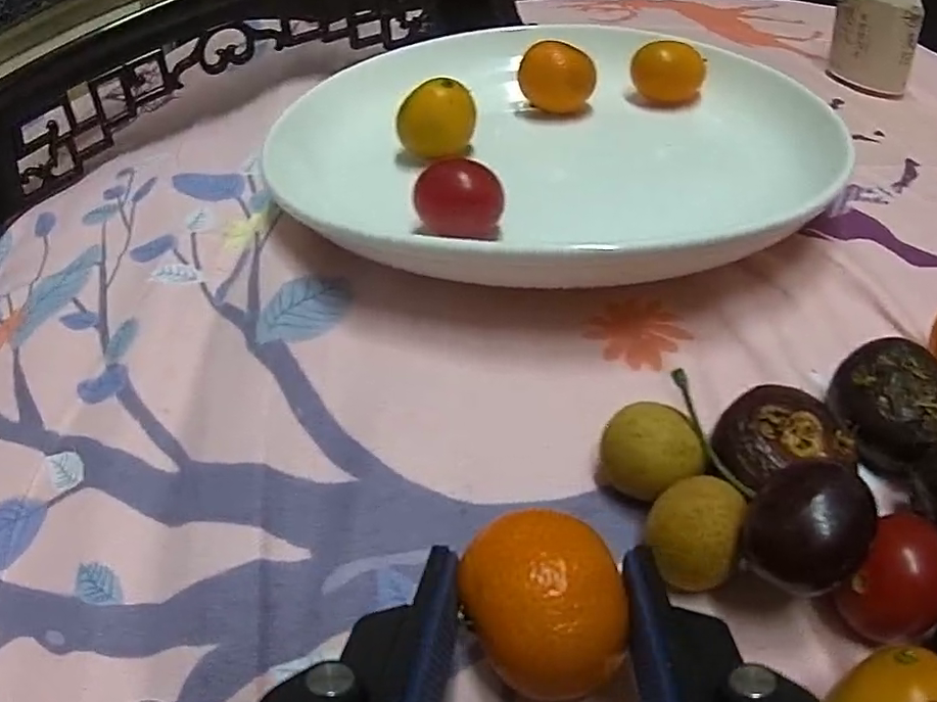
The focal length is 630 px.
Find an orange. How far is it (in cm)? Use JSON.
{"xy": [546, 603], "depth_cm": 10.6}
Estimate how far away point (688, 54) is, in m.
0.29
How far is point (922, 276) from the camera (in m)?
0.22
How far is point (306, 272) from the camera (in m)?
0.22
